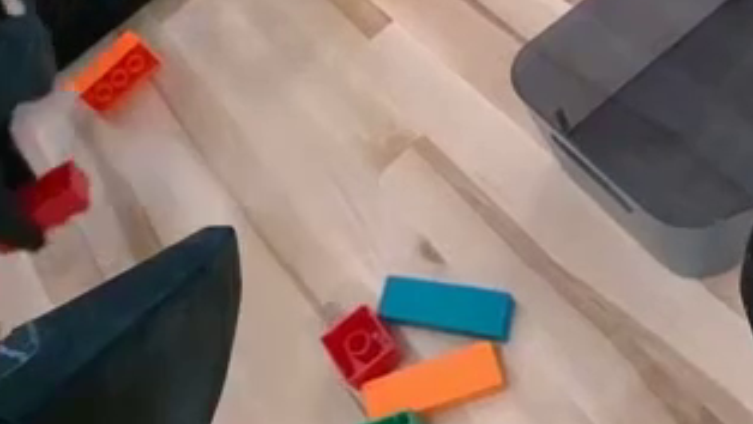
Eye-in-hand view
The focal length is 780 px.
With respect to the image's vertical axis, is the red cube at 360,343 displaced down or up from the grey bin at 744,53?
[a] down [b] up
a
Toward the orange bar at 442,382: must the grey bin at 744,53 shift left or right in the frame?
[a] left [b] right
a
Considering the gripper fingers open to 47 mm, is the red cube at 360,343 too wide to fit between them?
[a] No [b] Yes
a
Given the red cube at 360,343, is the grey bin at 744,53 left or right of it in the image?
[a] left [b] right
b
In the image, to move the blue block at 452,307 to the grey bin at 744,53, is the direction down or up?
[a] down [b] up
b
Which way must the blue block at 452,307 move to reach the grey bin at 744,53, left or right?
[a] right [b] left
a
Which way does the blue block at 452,307 have to go in the picture to reach the orange bar? Up or down?
[a] down [b] up
a
